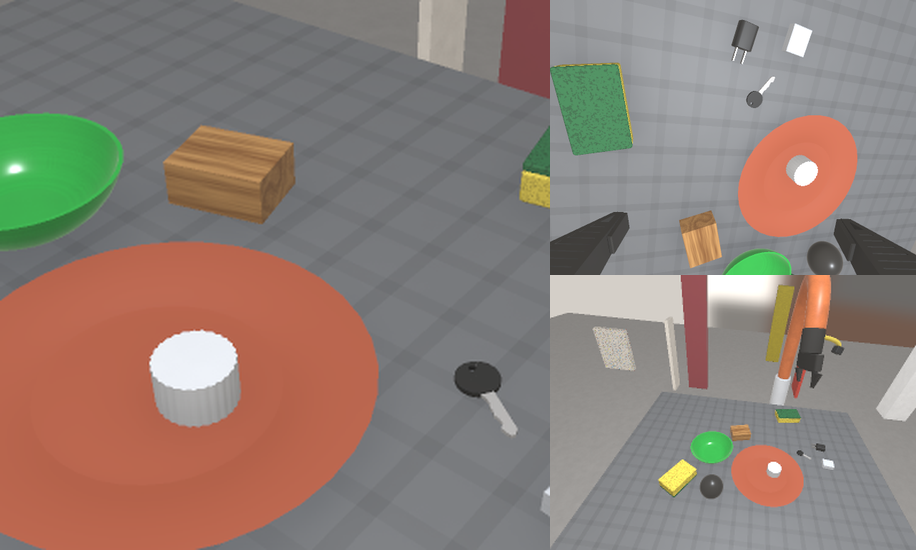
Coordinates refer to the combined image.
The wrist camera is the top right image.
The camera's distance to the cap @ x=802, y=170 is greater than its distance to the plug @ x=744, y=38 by 3 inches.
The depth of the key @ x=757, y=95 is 14 inches.
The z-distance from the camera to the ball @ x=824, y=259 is 18 inches.
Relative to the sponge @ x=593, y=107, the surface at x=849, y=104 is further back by 6 inches.
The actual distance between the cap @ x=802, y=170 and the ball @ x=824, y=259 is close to 8 inches.
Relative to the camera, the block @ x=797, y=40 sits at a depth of 13 inches.
